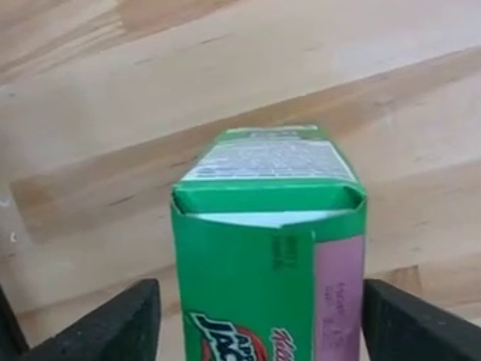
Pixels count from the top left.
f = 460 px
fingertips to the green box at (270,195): 1.2 inches
